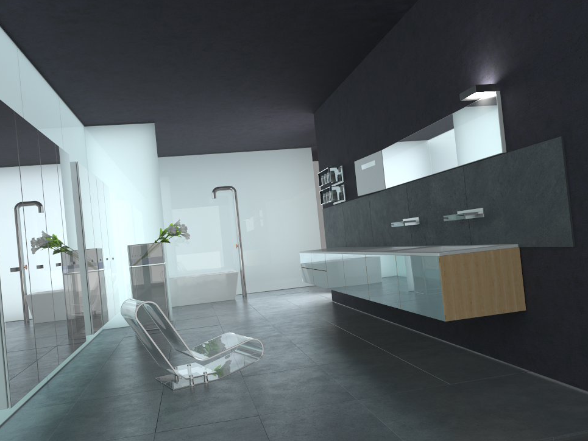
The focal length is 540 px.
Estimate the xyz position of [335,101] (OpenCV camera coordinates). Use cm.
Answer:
(72, -205, 935)

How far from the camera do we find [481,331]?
17.2 feet

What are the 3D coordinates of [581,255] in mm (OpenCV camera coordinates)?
(2038, 248, 3805)

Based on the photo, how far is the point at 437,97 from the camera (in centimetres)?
572

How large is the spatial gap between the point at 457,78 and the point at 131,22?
345 cm

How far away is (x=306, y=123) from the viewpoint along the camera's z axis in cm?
1173

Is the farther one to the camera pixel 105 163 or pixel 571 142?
pixel 105 163

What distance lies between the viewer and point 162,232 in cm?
934

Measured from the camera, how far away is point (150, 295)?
368 inches

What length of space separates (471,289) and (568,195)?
3.44 ft

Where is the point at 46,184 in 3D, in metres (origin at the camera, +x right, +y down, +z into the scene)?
(-2.38, -0.34, 5.22)

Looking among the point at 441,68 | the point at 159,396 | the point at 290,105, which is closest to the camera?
the point at 159,396

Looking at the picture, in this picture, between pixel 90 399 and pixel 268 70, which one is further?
pixel 268 70

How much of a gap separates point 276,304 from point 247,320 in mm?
2042

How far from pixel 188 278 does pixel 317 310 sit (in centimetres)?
434

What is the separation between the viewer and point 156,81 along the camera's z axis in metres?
7.91

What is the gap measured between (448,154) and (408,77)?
4.41 feet

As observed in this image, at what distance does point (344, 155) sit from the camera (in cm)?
911

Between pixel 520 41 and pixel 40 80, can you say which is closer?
pixel 520 41

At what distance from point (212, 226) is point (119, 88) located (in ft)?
21.4

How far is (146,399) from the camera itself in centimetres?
486

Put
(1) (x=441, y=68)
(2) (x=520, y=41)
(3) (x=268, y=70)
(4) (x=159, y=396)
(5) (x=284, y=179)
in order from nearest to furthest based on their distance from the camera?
(2) (x=520, y=41) → (4) (x=159, y=396) → (1) (x=441, y=68) → (3) (x=268, y=70) → (5) (x=284, y=179)

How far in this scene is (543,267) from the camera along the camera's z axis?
4.24 metres
